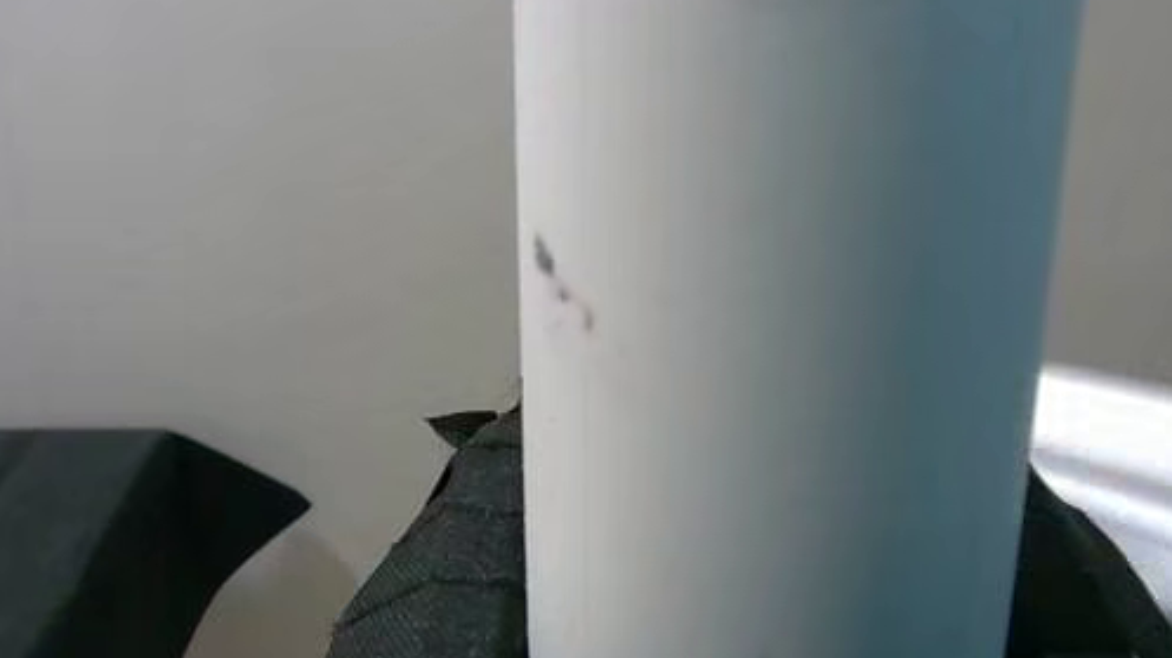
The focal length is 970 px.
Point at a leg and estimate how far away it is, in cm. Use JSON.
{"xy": [802, 362], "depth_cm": 5.4}
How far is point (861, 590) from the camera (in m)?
0.055
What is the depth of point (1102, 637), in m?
0.064
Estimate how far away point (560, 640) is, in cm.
5.9
